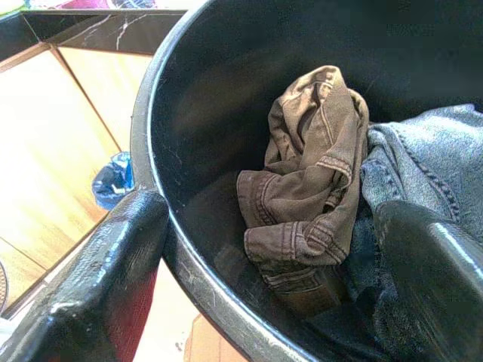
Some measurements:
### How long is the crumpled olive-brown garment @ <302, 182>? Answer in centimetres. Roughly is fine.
around 19 cm

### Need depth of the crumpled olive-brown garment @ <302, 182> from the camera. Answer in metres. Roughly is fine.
around 0.23 m

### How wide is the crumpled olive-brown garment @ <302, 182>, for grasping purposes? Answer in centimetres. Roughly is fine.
around 9 cm

